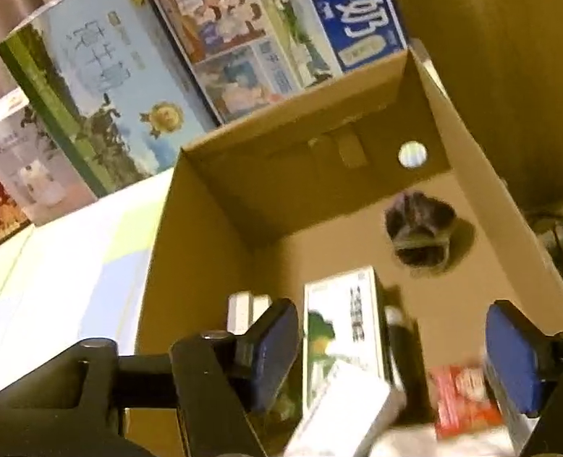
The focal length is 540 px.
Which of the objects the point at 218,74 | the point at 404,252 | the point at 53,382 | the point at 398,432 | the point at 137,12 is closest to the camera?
the point at 53,382

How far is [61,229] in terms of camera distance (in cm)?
77.0

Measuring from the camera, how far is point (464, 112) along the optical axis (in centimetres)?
80.8

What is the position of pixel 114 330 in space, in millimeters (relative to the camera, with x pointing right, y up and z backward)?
(-178, -107, -547)

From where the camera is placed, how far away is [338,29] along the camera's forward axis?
0.63m

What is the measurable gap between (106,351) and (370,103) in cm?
38.1

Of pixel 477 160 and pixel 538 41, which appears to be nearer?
pixel 477 160

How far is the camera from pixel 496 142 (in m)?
0.84

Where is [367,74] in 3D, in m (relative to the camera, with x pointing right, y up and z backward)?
(0.067, 0.124, -0.420)

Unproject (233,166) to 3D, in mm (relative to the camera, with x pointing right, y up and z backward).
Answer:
(-42, 53, -470)

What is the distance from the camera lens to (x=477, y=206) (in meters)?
0.39

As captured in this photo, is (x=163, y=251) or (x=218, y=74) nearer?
(x=163, y=251)

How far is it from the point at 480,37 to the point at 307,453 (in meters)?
0.66

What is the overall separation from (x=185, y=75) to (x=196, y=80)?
22 millimetres

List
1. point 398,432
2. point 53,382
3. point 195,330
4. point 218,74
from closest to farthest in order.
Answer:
point 53,382 < point 398,432 < point 195,330 < point 218,74

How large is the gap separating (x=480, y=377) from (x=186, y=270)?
0.21 meters

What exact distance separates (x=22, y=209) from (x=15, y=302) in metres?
0.17

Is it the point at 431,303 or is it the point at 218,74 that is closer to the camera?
the point at 431,303

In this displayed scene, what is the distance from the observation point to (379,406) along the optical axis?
28.6cm

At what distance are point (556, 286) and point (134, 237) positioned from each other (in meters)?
0.55

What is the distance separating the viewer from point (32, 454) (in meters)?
0.06

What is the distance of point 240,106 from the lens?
72.3 cm

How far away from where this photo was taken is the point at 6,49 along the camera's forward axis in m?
0.62
